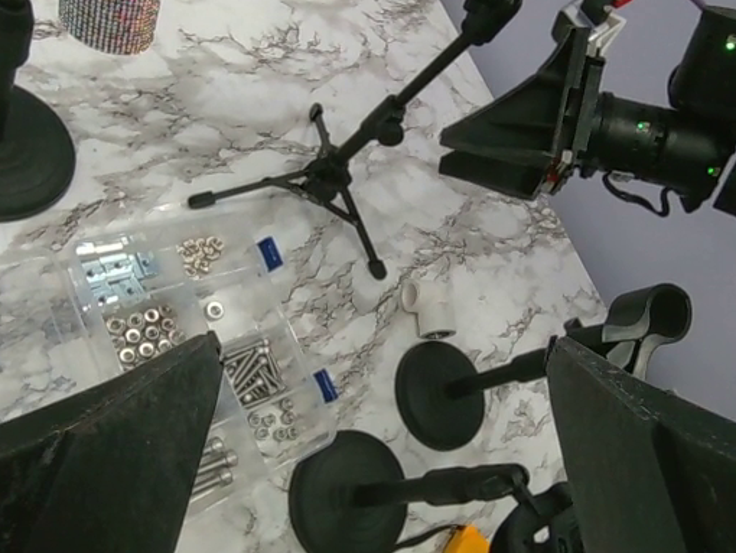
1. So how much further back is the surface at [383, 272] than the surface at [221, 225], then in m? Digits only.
0.081
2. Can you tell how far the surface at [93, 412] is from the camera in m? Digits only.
0.097
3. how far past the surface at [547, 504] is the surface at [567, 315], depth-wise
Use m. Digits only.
0.442
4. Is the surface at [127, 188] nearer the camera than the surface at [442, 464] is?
Yes.
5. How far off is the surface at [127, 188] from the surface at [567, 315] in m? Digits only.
0.564
